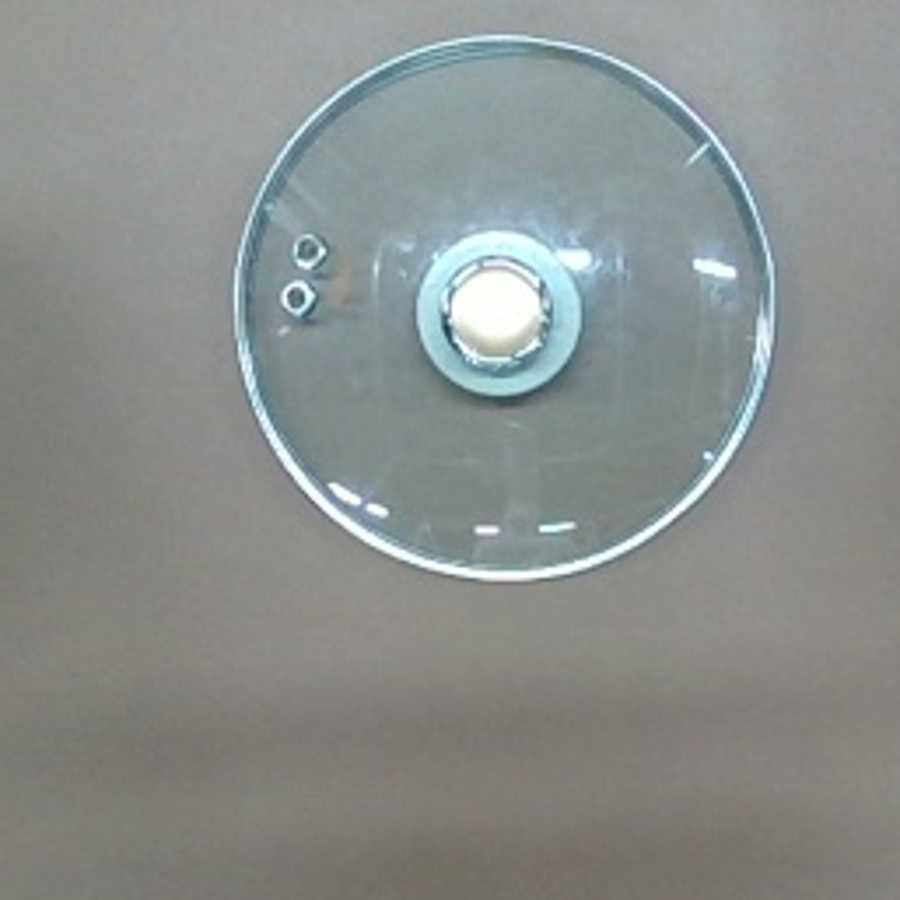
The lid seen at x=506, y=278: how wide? The real width of the lid seen at x=506, y=278 is roughly 24.1 cm.
